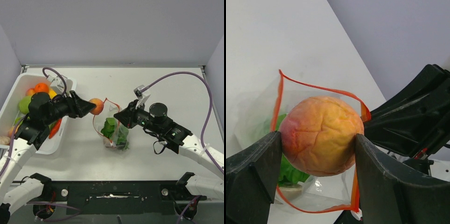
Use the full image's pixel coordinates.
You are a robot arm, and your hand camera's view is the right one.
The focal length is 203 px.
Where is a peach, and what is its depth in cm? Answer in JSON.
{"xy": [320, 134], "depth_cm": 13.7}
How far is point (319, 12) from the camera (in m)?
0.73
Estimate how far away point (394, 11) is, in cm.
71.0
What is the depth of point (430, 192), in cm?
4.3
